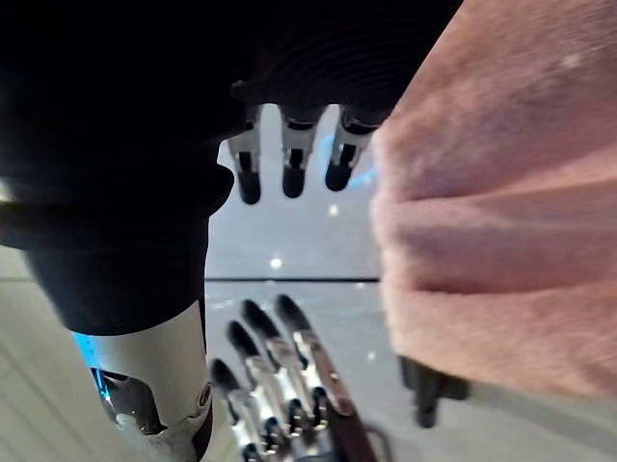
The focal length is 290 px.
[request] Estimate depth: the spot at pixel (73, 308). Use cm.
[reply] about 6.6 centimetres
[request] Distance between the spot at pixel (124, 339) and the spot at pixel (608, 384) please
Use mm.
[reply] about 236 millimetres
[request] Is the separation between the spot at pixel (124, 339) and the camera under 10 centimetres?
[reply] yes
